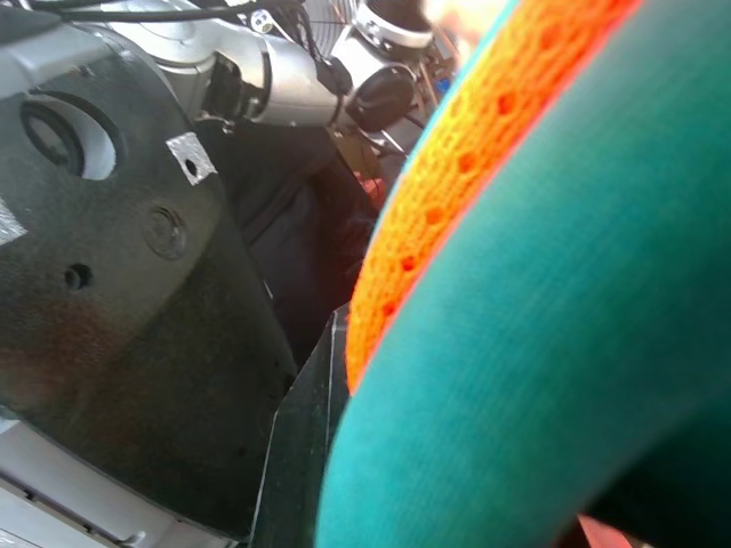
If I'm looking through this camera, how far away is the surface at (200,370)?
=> Its depth is about 8.2 inches.
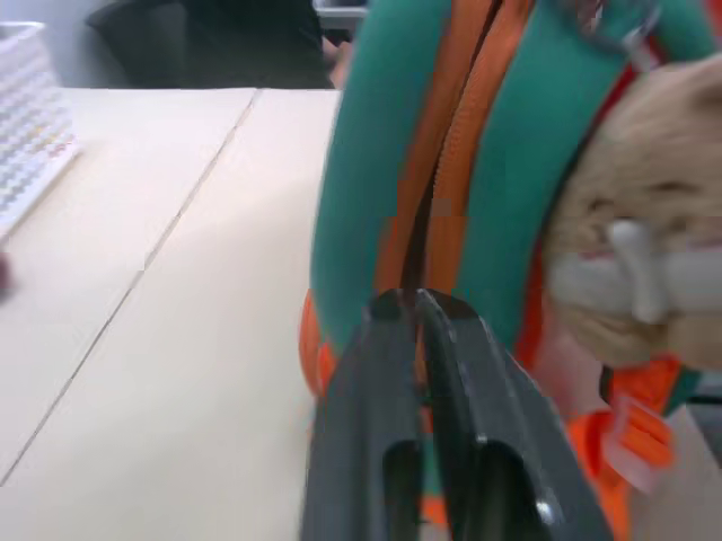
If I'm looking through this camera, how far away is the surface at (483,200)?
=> Its depth is about 4.3 inches.
